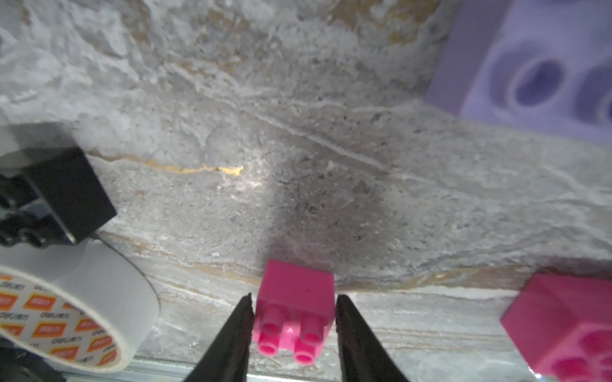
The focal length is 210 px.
**Question:** would the pink brick be more than 5 centimetres across
**Answer:** no

